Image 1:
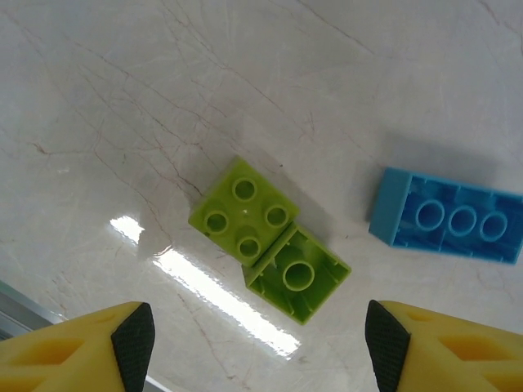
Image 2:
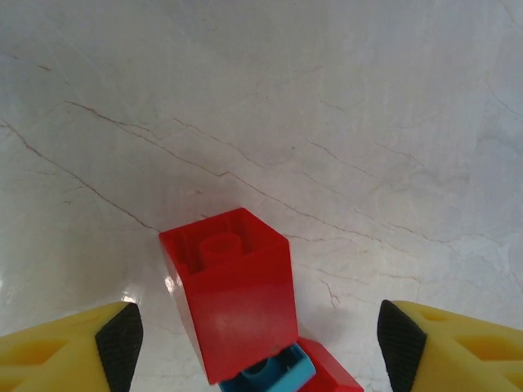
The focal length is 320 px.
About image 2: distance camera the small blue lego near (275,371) Close to 11.1 cm.
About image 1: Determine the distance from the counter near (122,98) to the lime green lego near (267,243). 8.0 cm or so.
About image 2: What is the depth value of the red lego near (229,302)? Depth: 8.7 cm.
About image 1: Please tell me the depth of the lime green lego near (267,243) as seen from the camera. Looks like 12.6 cm.
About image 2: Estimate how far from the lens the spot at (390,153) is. The camera is 14.4 cm from the spot at (390,153).
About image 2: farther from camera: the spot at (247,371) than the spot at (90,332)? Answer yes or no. yes
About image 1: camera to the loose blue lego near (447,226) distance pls About 13.3 cm.
